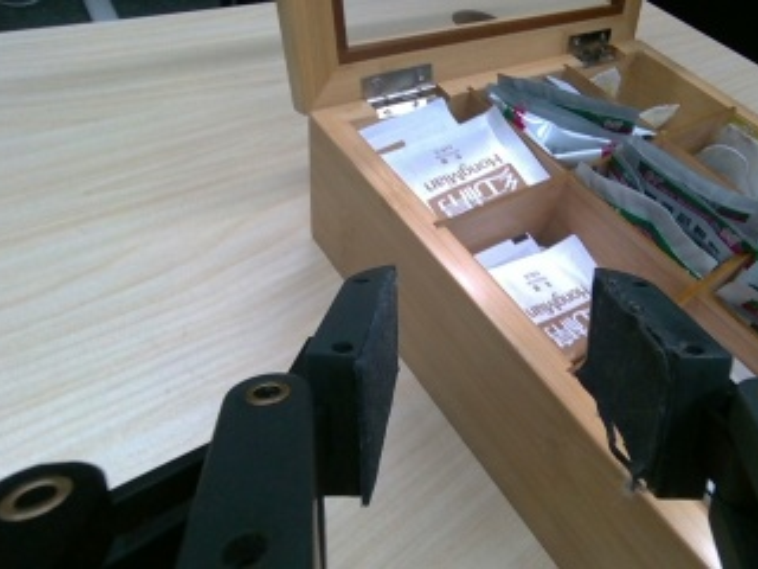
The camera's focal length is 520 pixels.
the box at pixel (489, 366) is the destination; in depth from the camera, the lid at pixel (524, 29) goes closer
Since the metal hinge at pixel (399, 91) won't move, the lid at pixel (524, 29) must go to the left in the image to meet it.
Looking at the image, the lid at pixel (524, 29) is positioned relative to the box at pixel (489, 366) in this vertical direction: up.
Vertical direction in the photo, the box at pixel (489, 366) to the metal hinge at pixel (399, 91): up.
